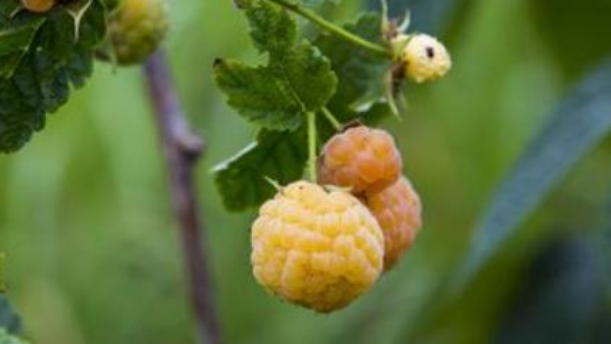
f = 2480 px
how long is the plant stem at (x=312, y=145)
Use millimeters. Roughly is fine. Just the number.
11
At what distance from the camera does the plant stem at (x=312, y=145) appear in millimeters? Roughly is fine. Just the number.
383
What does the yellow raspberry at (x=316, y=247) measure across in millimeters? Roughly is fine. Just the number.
20
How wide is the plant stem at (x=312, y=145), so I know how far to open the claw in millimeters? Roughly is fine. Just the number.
1
